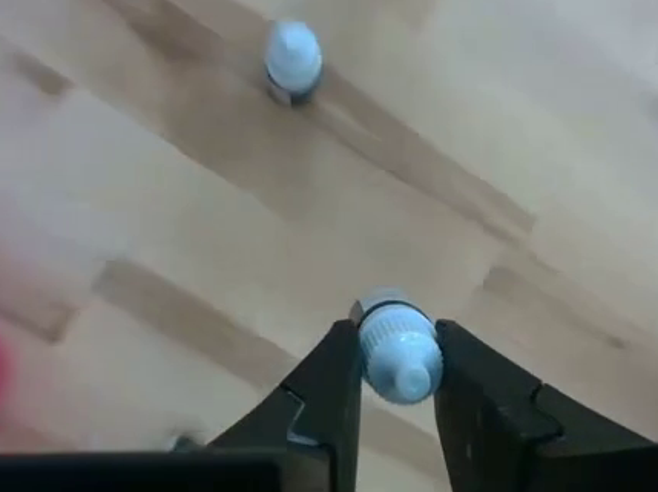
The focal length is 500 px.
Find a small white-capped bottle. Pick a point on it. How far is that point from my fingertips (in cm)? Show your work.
Where the fingertips would meet: at (407, 353), depth ~ 10.9 cm
Small white-capped bottle: at (293, 54), depth ~ 15.3 cm
Forward = object depth - fingertip depth = 15.3 - 10.9 = 4.4 cm
Right of the fingertips ~ -3.1 cm
Down from the fingertips ~ -8.4 cm
Distance = sqrt(forward**2 + right**2 + down**2) = sqrt(4.4**2 + (-3.1)**2 + (-8.4)**2) = 10.0 cm
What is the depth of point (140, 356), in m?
0.196
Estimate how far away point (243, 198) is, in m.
0.196
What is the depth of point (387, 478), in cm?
21.7
